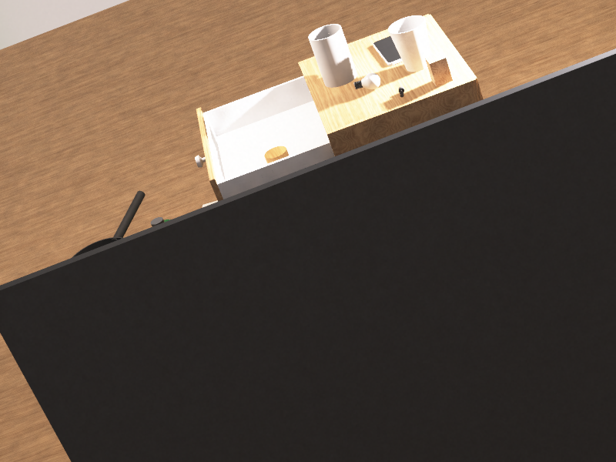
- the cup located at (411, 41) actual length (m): 0.12
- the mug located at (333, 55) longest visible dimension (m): 0.14
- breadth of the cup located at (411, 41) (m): 0.07
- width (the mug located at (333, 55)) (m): 0.07
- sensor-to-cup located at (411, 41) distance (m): 2.69
